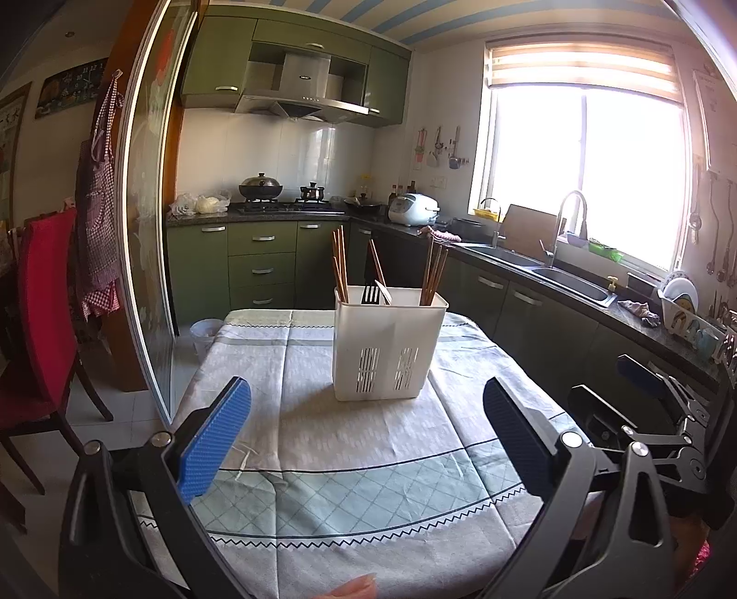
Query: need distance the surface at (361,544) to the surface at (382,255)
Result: I get 160.1 centimeters.
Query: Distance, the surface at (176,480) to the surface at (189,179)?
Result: ~230.1 centimeters
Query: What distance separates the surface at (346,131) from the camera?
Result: 221.5 centimeters or so.
